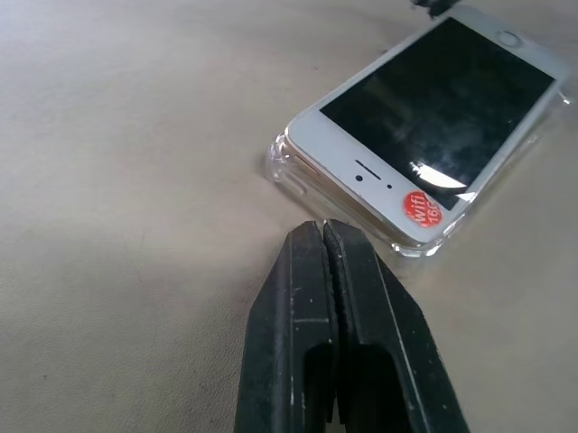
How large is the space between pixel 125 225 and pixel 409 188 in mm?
84

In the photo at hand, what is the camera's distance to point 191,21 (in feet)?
0.498

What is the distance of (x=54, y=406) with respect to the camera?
7.8 cm

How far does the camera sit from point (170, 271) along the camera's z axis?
9.6 centimetres

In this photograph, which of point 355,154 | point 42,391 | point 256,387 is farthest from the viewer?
point 355,154

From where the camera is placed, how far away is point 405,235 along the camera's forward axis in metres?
0.100

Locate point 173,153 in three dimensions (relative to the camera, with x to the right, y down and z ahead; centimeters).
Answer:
(-3.7, -2.1, 11.6)

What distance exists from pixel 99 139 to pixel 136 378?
0.076m

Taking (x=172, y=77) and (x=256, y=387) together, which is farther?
(x=172, y=77)

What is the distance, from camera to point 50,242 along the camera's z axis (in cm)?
9.6

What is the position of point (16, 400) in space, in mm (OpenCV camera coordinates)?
(-60, 41, 77)

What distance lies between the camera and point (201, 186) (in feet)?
0.365

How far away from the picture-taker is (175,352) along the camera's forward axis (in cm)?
8.5

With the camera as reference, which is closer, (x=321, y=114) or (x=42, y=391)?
(x=42, y=391)

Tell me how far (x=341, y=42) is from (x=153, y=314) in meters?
0.133

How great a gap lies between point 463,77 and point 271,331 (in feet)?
0.413

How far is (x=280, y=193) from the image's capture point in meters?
0.115
